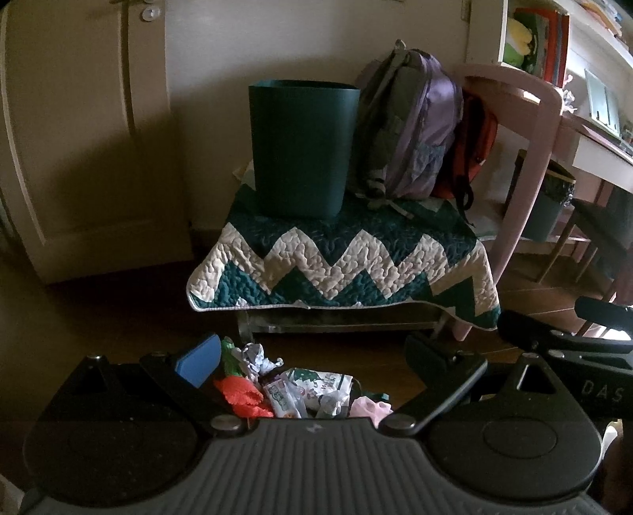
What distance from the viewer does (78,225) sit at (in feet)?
2.678

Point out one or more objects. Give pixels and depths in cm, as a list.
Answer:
- purple backpack (412, 123): 59.9 cm
- quilt-covered table (340, 266): 59.9 cm
- red bag (473, 143): 66.8 cm
- pink scrap (370, 406): 61.1 cm
- crumpled white paper (257, 357): 67.6 cm
- dark green bin (301, 149): 52.5 cm

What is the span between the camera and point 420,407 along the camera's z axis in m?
0.064

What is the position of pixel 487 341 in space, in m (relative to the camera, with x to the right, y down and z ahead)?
(0.573, 0.255, 0.842)

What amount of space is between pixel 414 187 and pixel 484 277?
0.281m

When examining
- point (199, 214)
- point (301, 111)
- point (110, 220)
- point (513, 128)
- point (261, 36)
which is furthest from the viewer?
point (199, 214)

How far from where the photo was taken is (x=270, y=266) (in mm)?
602

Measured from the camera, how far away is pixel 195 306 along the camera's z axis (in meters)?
0.593

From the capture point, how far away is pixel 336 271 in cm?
60.8

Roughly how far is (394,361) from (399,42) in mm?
867

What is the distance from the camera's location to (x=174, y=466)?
0.044 metres

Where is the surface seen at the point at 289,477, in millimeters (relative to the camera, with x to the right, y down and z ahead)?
(-5, 39, 44)

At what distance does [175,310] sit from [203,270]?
0.418 meters

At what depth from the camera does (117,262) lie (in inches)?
37.78

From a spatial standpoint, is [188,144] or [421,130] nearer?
[421,130]

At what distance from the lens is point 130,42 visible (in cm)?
53.5

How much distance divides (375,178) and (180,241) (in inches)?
28.79

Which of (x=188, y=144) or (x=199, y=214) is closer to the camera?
(x=188, y=144)
